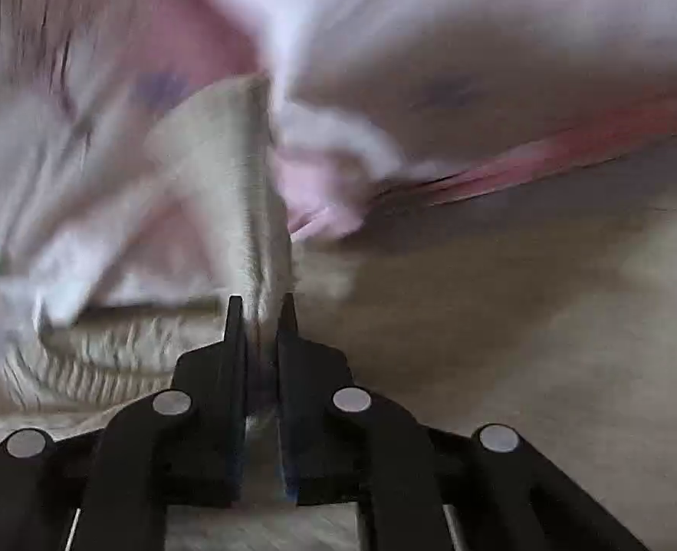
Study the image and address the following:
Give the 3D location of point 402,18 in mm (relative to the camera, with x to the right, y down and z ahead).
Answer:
(23, -81, 136)

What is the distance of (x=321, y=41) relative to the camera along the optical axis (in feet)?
0.483

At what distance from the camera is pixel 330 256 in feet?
0.650

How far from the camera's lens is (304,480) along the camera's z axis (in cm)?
7.6

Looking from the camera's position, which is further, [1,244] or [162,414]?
[1,244]

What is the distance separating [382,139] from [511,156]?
0.053 metres

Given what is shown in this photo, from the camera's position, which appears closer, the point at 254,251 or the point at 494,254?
the point at 254,251

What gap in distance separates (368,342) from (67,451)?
0.117 meters

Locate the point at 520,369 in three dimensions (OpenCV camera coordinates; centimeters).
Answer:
(6.2, 3.3, 15.0)

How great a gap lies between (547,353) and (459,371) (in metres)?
0.031

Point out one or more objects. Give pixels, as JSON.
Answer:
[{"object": "sleeve", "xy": [239, 183]}]

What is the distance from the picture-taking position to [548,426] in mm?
136

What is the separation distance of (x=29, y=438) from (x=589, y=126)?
0.667ft

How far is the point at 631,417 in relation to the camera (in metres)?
0.126

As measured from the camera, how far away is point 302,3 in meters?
0.144

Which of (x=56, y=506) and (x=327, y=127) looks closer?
(x=56, y=506)

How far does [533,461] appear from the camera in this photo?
3.16 inches

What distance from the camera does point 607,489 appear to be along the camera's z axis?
11.8 cm
